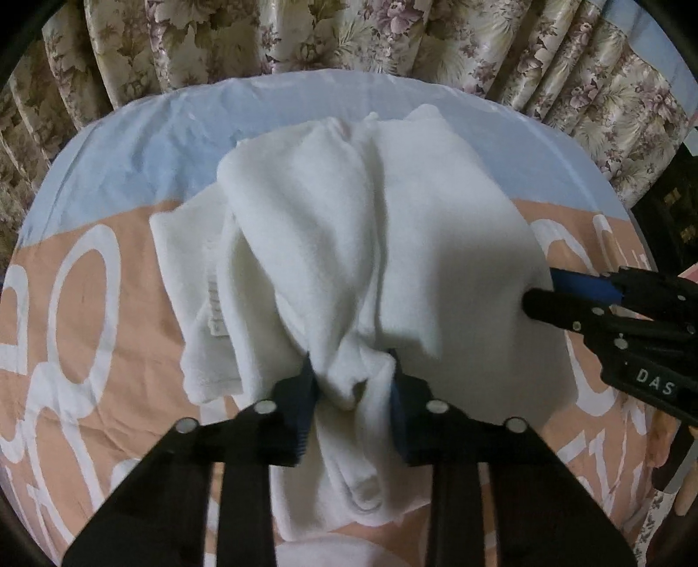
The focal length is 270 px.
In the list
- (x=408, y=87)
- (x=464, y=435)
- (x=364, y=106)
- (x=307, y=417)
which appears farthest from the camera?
(x=408, y=87)

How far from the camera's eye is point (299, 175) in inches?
5.11

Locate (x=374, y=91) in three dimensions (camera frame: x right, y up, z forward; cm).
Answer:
(3.2, 24.6, 27.3)

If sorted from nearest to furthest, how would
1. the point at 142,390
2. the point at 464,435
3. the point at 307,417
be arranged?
the point at 464,435 < the point at 307,417 < the point at 142,390

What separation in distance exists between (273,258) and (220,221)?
0.238 feet

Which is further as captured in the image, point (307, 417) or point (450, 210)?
point (450, 210)

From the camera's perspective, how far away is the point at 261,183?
0.400 feet

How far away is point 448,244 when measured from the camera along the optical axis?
13.3 centimetres

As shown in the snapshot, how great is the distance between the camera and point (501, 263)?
5.24 inches

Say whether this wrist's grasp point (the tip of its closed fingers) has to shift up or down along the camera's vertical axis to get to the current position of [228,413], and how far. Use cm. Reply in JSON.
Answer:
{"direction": "down", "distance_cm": 3.5}

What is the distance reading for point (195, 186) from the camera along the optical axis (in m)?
0.180

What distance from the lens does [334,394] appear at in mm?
102

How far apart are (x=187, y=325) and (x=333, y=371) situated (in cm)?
9.0

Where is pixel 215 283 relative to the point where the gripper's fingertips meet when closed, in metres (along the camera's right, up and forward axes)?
(-0.071, 0.036, 0.000)

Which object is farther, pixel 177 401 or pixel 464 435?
pixel 177 401

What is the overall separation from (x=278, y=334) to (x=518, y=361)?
0.434ft

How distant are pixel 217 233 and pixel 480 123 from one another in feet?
1.151

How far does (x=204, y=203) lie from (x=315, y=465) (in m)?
0.175

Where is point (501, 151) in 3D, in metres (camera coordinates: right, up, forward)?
(0.190, 0.167, 0.264)

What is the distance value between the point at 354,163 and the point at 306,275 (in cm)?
7.1

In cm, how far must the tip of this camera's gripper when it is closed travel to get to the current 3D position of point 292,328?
3.1

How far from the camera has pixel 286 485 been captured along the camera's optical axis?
0.094 m

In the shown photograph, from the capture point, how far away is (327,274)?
0.110 metres

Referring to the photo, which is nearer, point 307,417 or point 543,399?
point 307,417

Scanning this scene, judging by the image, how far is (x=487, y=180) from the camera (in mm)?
150

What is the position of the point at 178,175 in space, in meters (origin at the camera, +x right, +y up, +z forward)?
(-0.147, 0.095, 0.183)

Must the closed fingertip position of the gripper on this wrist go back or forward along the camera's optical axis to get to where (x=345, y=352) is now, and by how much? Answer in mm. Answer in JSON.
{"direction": "back", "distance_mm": 24}
